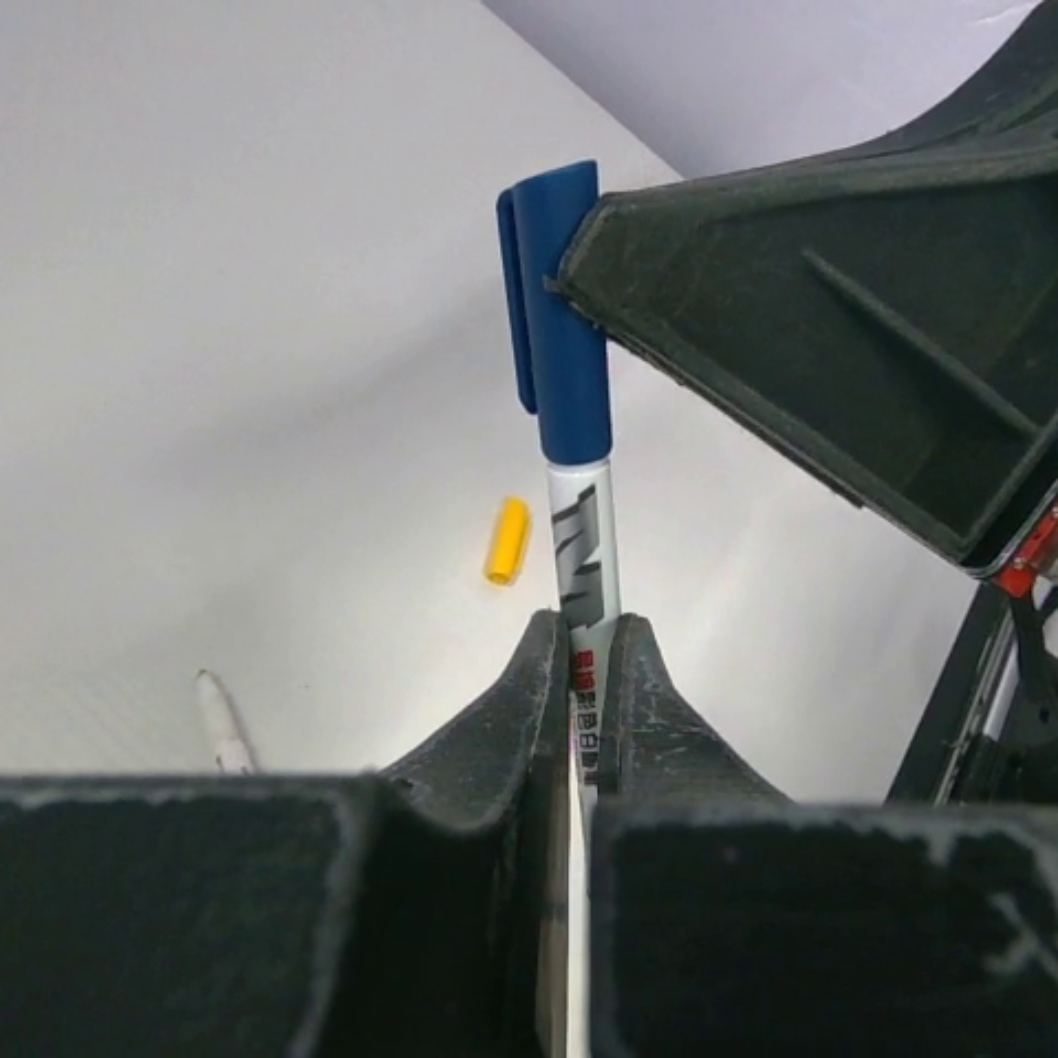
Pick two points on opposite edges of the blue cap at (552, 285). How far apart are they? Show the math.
Actual size ≈ 3.9 cm
Edge pixels: (546, 173), (562, 463)
Apparent size = √((562 - 546)² + (463 - 173)²) = 290 px
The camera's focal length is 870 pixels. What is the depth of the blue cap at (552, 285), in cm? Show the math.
Distance from the camera = focal length × actual size / apparent size = 870 × 3.9 / 290 = 11.7 cm
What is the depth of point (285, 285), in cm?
41.9
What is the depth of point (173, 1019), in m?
0.03
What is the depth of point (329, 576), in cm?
35.1
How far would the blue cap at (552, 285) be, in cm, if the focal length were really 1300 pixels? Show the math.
Distance from the camera = focal length × actual size / apparent size = 1300 × 3.9 / 290 = 17.5 cm
